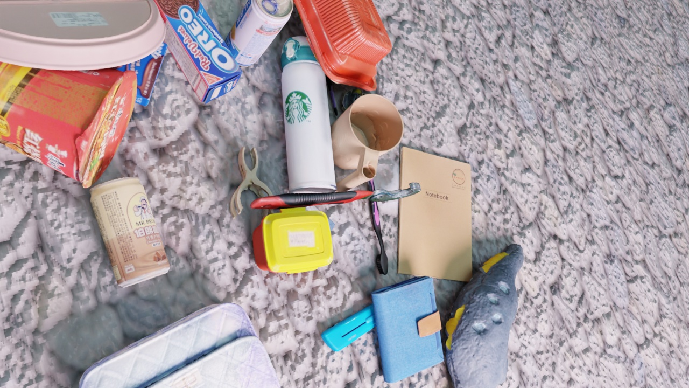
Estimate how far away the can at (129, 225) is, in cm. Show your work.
Opposite edges: (113, 179), (146, 280)
True span across the view ~ 12.1 cm
Span in pixels = sqrt((146 - 113)**2 + (280 - 179)**2) = 106 px
Focal length ~ 490 px
Distance from the camera = focal length * true span / span in pixels = 490 * 12.1 / 106 = 55.9 cm
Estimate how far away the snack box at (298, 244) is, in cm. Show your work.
Opposite edges: (252, 240), (332, 240)
True span across the view ~ 10.3 cm
Span in pixels = 332 - 252 = 80 px
Distance from the camera = focal length * true span / span in pixels = 490 * 10.3 / 80 = 63.1 cm
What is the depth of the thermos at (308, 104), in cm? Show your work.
Opposite edges: (300, 36), (313, 191)
True span across the view ~ 22.1 cm
Span in pixels = sqrt((313 - 300)**2 + (191 - 36)**2) = 156 px
Distance from the camera = focal length * true span / span in pixels = 490 * 22.1 / 156 = 69.4 cm
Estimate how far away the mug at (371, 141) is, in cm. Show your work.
Opposite edges: (397, 109), (336, 190)
True span across the view ~ 14.5 cm
Span in pixels = sqrt((397 - 336)**2 + (190 - 109)**2) = 101 px
Distance from the camera = focal length * true span / span in pixels = 490 * 14.5 / 101 = 70.3 cm
